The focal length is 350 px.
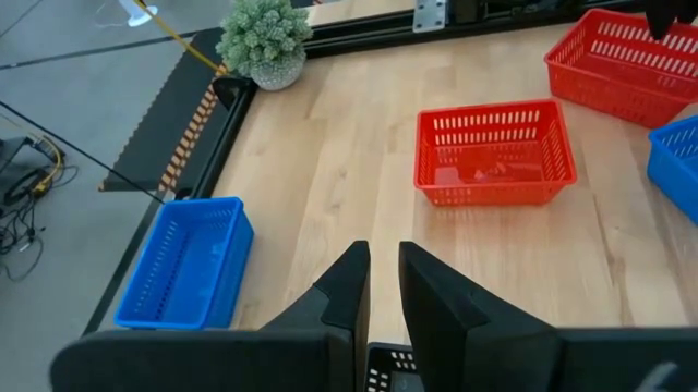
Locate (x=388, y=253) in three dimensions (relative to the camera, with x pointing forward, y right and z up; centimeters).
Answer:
(39.6, 4.1, -6.0)

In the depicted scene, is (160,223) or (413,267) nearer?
(413,267)

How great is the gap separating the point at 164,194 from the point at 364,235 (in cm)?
169.9

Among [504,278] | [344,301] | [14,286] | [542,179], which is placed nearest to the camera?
[344,301]

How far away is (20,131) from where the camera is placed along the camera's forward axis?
250.1 centimetres

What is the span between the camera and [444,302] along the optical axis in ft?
0.22

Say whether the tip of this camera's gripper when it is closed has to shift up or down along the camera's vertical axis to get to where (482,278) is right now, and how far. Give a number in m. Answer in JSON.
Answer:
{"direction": "down", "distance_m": 0.060}

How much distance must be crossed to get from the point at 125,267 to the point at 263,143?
1.49 metres

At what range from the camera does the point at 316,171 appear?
491mm

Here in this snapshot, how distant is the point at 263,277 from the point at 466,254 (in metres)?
0.23

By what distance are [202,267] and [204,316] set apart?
0.375 feet

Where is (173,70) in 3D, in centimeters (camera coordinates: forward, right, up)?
(246.1, -125.1, 90.9)

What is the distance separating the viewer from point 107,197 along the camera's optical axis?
6.445 feet

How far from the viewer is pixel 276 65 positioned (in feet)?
1.78

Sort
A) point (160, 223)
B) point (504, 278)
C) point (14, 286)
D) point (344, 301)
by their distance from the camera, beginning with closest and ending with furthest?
point (344, 301)
point (504, 278)
point (160, 223)
point (14, 286)

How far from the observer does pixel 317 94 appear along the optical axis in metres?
0.58

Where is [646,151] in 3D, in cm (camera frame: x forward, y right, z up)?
(37.7, 31.8, 5.1)

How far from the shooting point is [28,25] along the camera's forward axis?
12.473 ft

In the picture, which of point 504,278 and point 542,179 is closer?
point 504,278

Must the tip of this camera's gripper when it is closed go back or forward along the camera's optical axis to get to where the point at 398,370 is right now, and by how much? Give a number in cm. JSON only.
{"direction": "forward", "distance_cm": 20.6}

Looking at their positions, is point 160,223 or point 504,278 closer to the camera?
point 504,278

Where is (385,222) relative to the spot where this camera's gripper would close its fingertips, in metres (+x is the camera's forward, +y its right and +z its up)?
(0.308, 0.029, -0.008)

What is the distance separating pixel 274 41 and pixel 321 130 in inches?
5.64

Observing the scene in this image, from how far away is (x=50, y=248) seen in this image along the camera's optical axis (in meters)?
1.85

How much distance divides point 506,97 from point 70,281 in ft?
6.73

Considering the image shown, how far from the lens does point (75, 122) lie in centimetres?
245.3

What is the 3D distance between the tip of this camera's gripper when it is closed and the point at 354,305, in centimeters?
4.3
